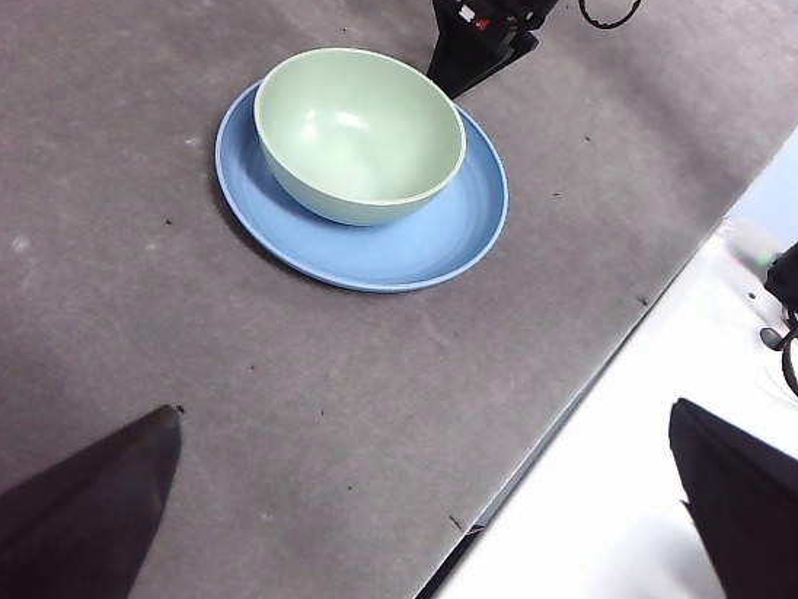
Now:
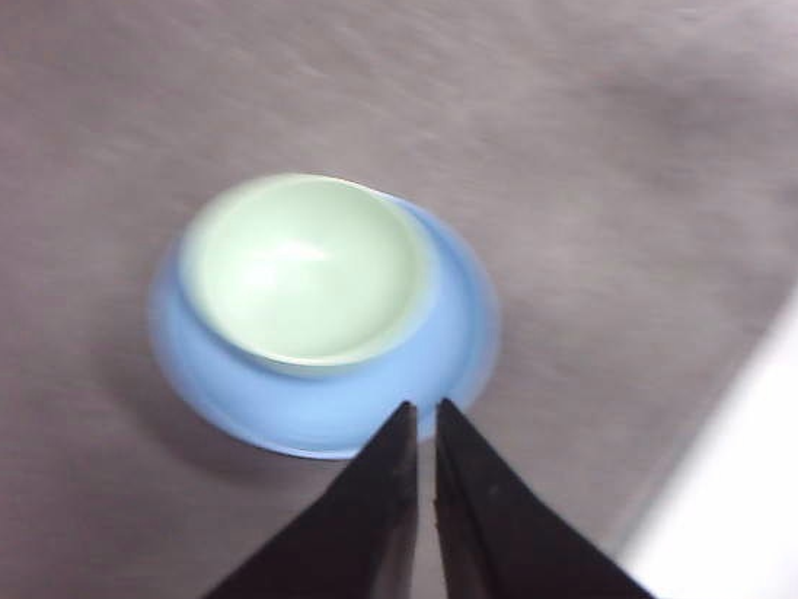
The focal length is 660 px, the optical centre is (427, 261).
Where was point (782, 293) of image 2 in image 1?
[674, 266]
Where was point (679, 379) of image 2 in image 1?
[573, 347]
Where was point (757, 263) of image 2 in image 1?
[654, 235]
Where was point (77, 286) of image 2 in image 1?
out of view
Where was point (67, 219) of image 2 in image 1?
out of view
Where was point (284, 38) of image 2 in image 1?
out of view
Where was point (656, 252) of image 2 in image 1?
[559, 221]
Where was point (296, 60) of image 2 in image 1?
out of view
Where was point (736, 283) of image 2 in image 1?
[632, 254]
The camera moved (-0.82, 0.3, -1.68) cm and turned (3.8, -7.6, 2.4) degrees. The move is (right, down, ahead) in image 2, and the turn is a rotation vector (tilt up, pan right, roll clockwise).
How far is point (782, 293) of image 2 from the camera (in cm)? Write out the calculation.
Match in image 1: (674, 266)
Lens distortion: small
Without the rotation = (674, 266) rotated by (-3.8, 7.6, -2.4) degrees = (781, 299)
Shift in y = 299 - 293 = 6 px, too small to triangulate
Depth by eye ≈ 50.0 cm
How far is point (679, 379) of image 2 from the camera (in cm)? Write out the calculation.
Match in image 1: (573, 347)
Lens distortion: small
Without the rotation = (573, 347) rotated by (-3.8, 7.6, -2.4) degrees = (675, 388)
Shift in y = 388 - 379 = 9 px, too small to triangulate
Depth by eye ≈ 43.9 cm
